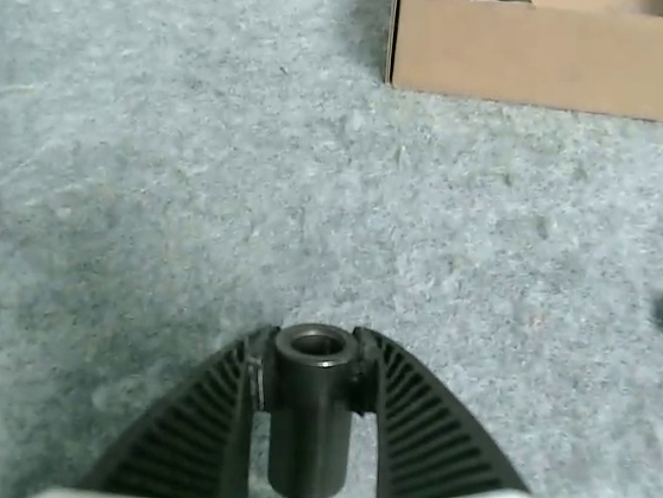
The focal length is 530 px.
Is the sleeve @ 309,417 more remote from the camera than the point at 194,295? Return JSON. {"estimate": false}
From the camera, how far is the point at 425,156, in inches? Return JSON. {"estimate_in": 8.8}
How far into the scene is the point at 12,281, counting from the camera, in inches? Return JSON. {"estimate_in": 7.7}
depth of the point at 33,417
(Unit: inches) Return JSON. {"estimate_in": 6.7}
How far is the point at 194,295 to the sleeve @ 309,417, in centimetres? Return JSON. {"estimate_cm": 9.4}
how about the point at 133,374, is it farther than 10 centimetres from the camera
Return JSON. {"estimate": true}
